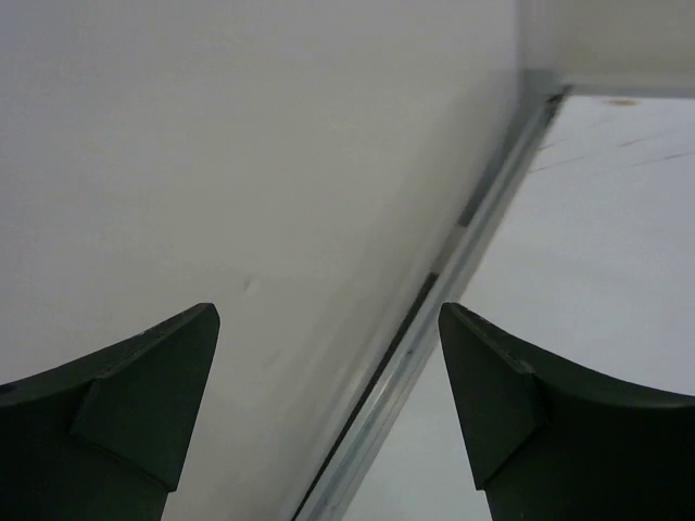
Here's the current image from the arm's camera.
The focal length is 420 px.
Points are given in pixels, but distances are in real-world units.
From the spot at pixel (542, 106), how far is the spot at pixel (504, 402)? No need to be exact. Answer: approximately 22 inches
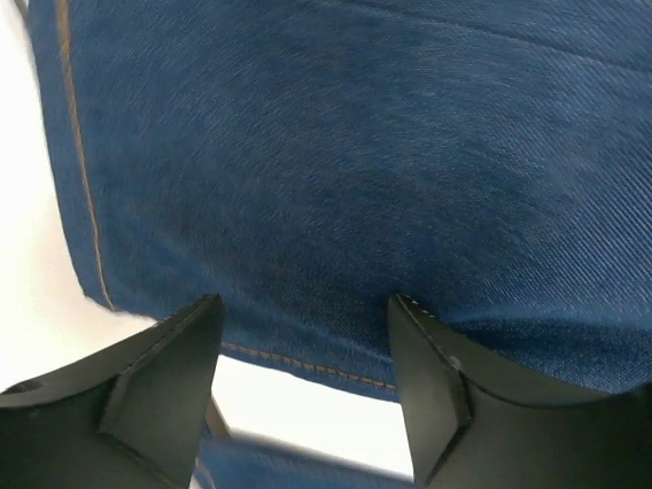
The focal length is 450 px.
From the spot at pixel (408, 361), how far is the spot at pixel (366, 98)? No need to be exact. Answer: approximately 3 inches
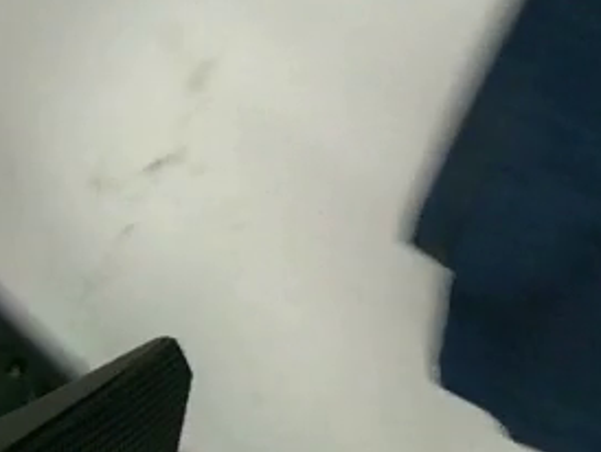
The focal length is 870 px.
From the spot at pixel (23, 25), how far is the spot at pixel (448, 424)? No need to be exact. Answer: approximately 11 inches
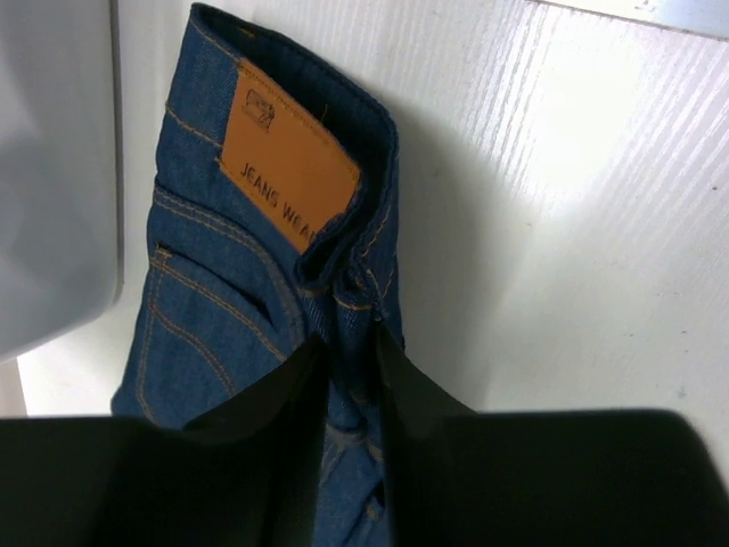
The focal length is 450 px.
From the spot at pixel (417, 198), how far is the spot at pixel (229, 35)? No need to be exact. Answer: approximately 5 inches
